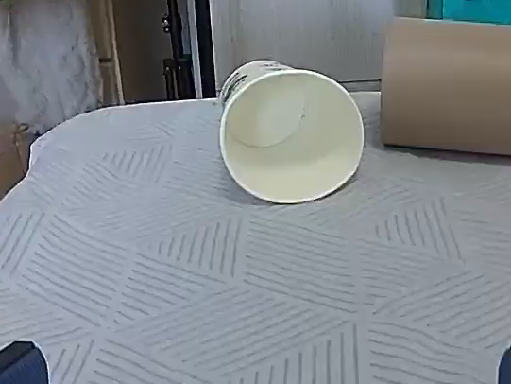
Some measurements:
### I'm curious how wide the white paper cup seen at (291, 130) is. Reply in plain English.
7.5 centimeters, roughly.

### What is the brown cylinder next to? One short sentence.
The brown cylinder is next to a paper cup lying on its side.

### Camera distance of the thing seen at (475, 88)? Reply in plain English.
Roughly 37.0 centimeters.

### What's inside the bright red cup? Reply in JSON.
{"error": "The cup is white, not bright red", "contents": "nothing, it looks empty"}

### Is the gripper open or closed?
Open, jaws wide apart

